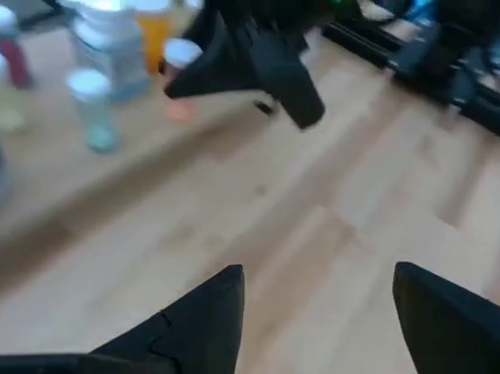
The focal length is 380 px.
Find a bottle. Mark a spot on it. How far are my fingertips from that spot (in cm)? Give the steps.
Where the fingertips would meet: pixel (319, 281), depth ≈ 11.0 cm
Bottle: pixel (88, 83), depth ≈ 27.2 cm
Ahead = object depth - fingertip depth = 27.2 - 11.0 = 16.2 cm
Right of the fingertips ≈ -15.1 cm
Down from the fingertips ≈ -11.4 cm
Distance = √(ahead² + right² + down²) = √(16.2² + (-15.1)² + (-11.4)²) = 24.9 cm
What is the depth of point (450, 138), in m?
0.516
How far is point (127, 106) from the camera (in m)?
0.354
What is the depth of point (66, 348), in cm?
26.6
